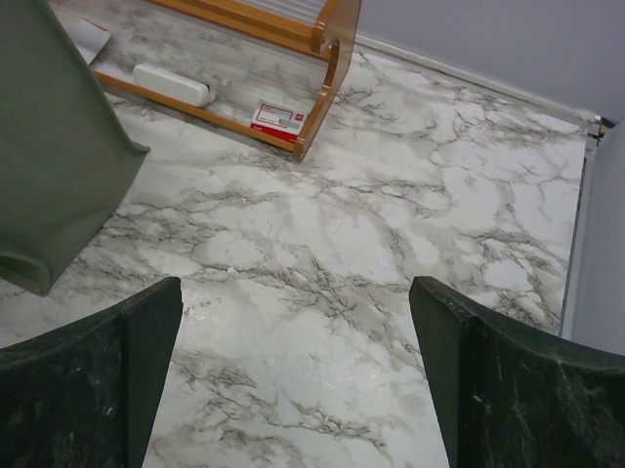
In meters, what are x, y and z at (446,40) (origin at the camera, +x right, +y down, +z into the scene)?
(0.197, -0.291, 0.568)

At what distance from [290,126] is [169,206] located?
183 mm

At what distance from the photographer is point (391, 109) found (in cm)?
54.9

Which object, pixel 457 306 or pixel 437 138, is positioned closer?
pixel 457 306

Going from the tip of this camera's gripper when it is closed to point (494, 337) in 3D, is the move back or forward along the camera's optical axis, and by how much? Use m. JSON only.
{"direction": "back", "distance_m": 0.064}

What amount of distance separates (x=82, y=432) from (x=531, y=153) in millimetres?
595

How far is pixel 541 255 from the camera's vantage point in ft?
1.553

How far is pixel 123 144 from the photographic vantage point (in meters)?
0.449

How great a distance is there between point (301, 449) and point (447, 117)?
466 millimetres

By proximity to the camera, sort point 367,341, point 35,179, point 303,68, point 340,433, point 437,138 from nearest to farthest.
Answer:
1. point 35,179
2. point 340,433
3. point 367,341
4. point 437,138
5. point 303,68

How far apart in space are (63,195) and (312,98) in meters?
0.335

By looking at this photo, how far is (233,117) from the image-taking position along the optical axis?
52.6cm

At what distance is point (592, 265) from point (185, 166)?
531mm

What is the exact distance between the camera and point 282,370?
1.330 ft

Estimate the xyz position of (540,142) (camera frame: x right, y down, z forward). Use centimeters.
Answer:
(32.2, -13.2, 54.1)

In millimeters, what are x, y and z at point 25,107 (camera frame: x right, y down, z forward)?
(-234, -104, 308)

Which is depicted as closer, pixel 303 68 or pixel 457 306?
pixel 457 306

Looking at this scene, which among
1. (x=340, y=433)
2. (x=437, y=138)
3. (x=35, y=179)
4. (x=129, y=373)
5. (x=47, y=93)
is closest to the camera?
(x=129, y=373)

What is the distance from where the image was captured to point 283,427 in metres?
0.385

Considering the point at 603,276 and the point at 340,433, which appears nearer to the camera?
the point at 340,433

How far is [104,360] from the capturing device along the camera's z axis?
92mm

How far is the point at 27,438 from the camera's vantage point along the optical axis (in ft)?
0.222

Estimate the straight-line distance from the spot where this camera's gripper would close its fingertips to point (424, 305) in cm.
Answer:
4.8

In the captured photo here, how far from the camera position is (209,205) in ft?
1.556

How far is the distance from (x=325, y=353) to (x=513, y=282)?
0.241 meters

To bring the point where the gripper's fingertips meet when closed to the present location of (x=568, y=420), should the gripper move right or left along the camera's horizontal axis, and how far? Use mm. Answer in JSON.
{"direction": "right", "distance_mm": 47}

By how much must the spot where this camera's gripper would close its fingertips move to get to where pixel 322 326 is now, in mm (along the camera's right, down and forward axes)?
(16, 82, 277)
